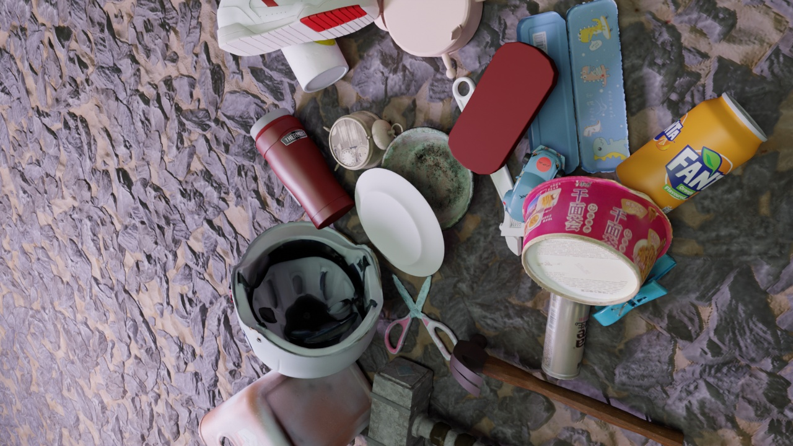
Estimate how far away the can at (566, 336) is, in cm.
78.2
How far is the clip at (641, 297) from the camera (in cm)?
73.0
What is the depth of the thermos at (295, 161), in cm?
95.7
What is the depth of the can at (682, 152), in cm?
64.2
